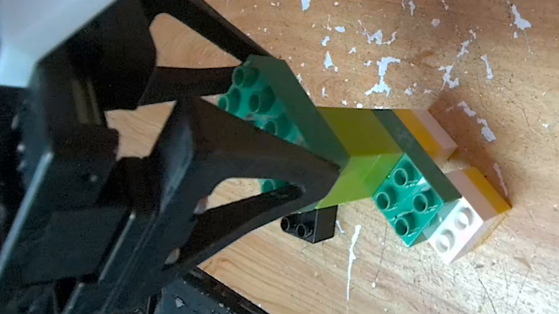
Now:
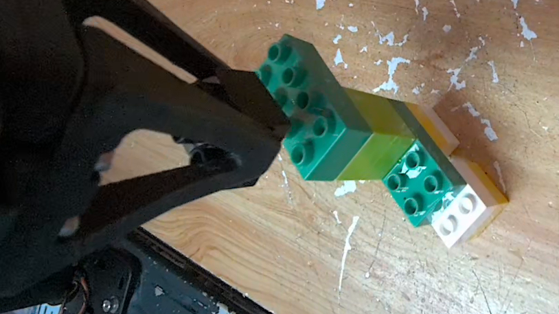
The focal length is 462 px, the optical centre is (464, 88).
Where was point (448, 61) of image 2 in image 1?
[439, 58]
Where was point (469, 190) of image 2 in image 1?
[464, 204]
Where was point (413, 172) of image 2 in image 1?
[403, 187]
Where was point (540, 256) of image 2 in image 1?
[548, 263]
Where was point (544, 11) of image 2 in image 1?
out of view
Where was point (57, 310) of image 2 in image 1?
out of view
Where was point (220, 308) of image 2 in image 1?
out of view
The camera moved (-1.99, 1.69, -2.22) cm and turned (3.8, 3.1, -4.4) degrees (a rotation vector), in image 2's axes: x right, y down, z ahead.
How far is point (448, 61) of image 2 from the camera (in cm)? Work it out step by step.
In image 1: (439, 58)
Lens distortion: small
Corrected for the turn = (439, 58) rotated by (-3.8, -3.1, 4.4) degrees = (415, 86)
Disparity in x = 415 - 448 = -33 px
Pixels from centre = 415 - 464 = -49 px
Depth = (focal length · move right - pixels from centre · move ahead) / disparity = (462 · (-1.99) - (-49) · (-2.22)) / (-33) = (-919.38 - 108.78) / (-33) = -1028.16 / (-33) = 31.2 cm
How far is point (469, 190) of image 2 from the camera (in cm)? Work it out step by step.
In image 1: (464, 204)
Lens distortion: small, but non-square pixels can throw off triangulation
Depth by eye ≈ 25.5 cm
